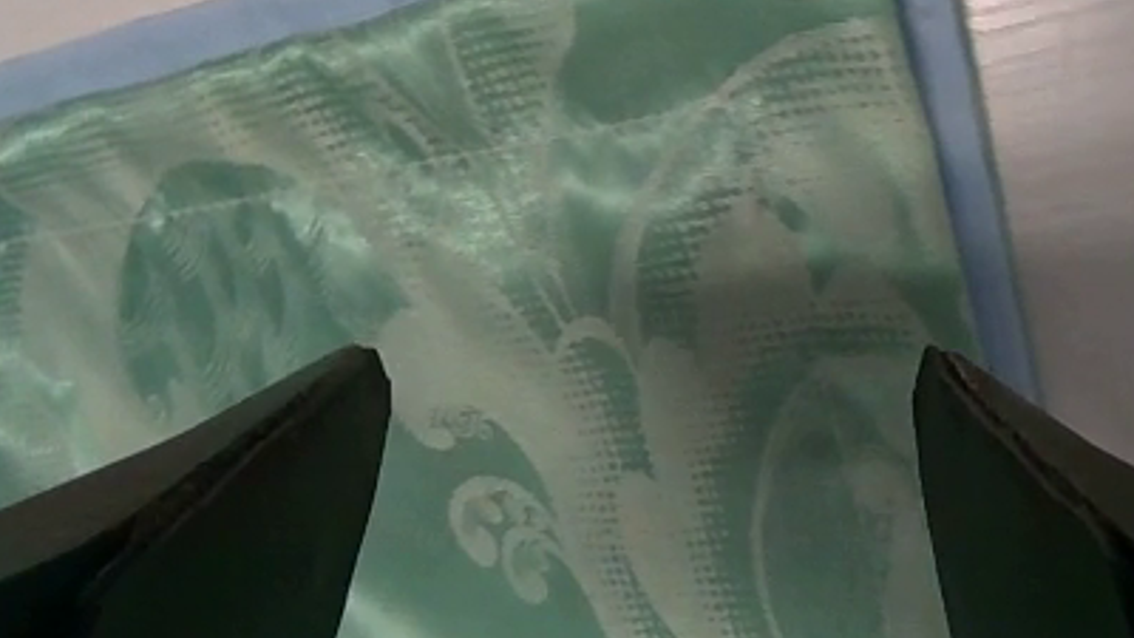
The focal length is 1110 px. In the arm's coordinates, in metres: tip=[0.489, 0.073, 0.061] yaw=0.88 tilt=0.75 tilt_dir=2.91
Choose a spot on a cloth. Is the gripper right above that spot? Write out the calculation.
Cloth: at (610, 290)
Spot straight below the gripper: (753, 300)
Gap right in the image ≈ -0.026 m
Gap up in the image ≈ -0.001 m
Image right, in the arm's axes = (cos(yaw), sin(yaw)) = (cos(0.88), sin(0.88)) = (0.637, 0.771)
Image up, in the arm's axes = (-sin(yaw), cos(yaw)) = (-0.771, 0.637)
Move = gap right × image right + gap up × image up = -0.026 × (0.637, 0.771) + (-0.001) × (-0.771, 0.637) = (-0.016, -0.021) m
Goal = tip + move = (0.489, 0.073) + (-0.016, -0.021) = (0.473, 0.052) m
Distance to move = √((-0.016)² + (-0.021)²) = 0.026 m
Lined up (within 0.02 m)? 0.026 ≥ 0.02, so no
